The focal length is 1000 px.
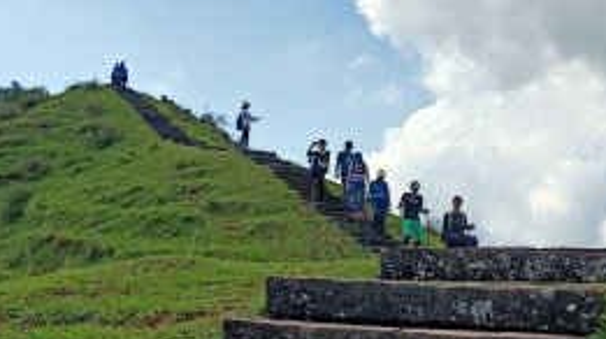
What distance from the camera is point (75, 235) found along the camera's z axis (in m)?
21.5

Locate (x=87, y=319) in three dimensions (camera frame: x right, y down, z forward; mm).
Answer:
(-1736, 1216, 8217)

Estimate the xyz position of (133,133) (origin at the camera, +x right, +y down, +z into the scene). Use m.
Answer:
(-5.55, -1.17, 33.61)

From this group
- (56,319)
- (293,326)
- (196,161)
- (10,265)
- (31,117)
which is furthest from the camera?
(31,117)

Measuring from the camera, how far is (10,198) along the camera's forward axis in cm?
2727

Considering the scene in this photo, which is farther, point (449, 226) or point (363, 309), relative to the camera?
point (449, 226)

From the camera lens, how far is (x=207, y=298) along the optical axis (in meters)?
8.58

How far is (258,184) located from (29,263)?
602 centimetres

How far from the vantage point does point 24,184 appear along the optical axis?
29.1 m

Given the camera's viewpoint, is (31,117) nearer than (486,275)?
No

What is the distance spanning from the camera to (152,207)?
2303 centimetres

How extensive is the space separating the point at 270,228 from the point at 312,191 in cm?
392

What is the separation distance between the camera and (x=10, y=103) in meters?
40.7

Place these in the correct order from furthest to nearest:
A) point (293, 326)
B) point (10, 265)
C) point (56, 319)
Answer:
point (10, 265)
point (56, 319)
point (293, 326)

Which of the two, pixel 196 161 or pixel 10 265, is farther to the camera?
pixel 196 161

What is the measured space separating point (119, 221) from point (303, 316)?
1561 centimetres

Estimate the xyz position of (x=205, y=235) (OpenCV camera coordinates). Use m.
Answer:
(-1.92, 1.33, 20.07)

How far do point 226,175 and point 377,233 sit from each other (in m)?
5.98

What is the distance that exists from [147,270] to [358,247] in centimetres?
887

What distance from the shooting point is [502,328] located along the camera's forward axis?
6.68m

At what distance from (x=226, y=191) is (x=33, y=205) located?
5.40 metres

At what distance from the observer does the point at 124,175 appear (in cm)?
2742

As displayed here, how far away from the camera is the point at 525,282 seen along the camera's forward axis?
876 centimetres
